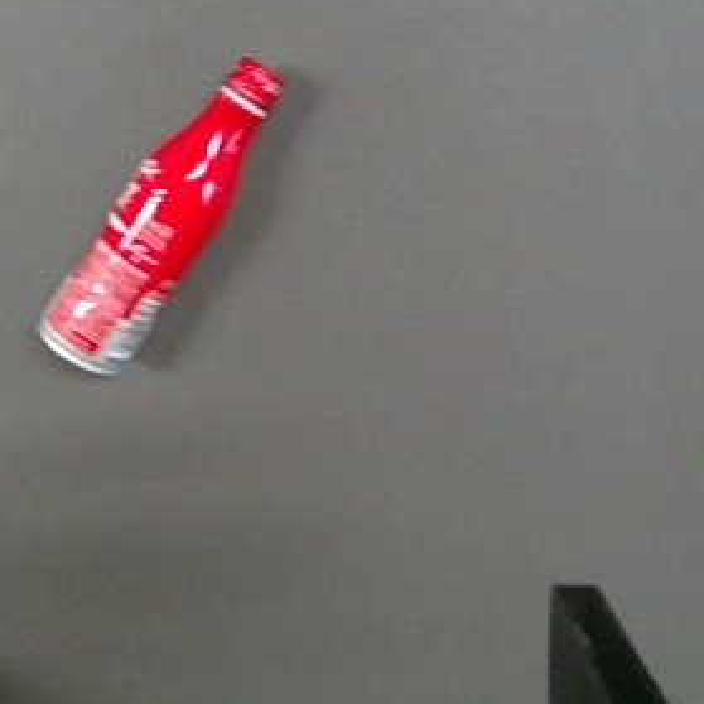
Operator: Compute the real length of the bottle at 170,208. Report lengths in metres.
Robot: 0.188
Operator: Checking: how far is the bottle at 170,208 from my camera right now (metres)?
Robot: 0.510
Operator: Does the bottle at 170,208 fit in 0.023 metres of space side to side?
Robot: No
